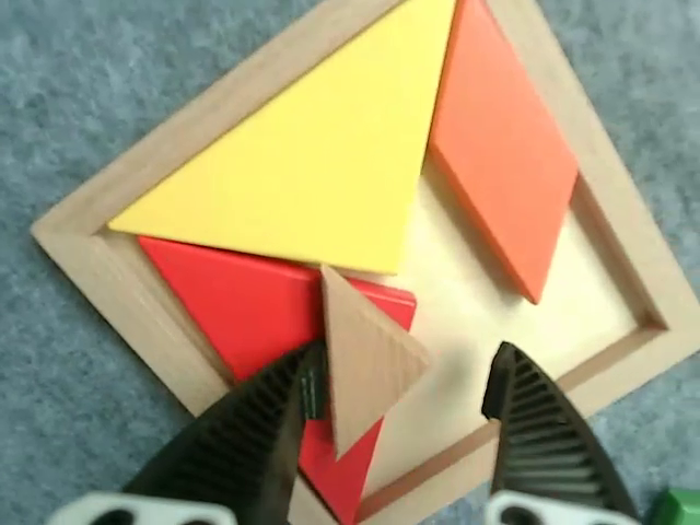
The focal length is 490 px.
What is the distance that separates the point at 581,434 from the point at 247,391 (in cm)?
6.4

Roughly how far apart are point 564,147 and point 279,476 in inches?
3.67

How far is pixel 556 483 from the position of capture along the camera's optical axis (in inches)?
3.17

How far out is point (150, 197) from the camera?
0.111 metres

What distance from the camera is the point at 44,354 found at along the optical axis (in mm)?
129

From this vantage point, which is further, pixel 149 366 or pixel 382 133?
pixel 149 366

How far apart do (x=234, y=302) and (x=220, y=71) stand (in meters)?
0.054

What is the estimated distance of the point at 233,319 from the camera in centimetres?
11.9

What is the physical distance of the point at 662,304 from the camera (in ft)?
0.411

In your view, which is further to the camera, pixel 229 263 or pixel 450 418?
pixel 450 418

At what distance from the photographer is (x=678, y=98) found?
0.121 metres

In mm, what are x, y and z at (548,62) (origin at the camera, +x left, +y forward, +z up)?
(-41, 110, 45)

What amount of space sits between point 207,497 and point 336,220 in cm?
6.2

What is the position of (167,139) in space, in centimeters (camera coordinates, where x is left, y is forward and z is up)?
(4.3, 10.9, 2.7)

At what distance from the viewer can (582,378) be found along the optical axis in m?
0.131

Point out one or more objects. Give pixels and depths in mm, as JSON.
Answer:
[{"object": "red triangle", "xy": [246, 313], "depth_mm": 119}, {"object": "big yellow triangle", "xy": [318, 175], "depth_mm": 112}, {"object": "small tan triangle", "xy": [366, 361], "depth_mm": 117}, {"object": "orange parallelogram", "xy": [499, 154], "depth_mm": 114}, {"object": "square wooden tray", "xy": [219, 103], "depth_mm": 108}]

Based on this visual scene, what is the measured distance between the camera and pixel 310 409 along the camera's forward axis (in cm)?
11.2

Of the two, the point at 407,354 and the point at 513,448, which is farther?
the point at 407,354
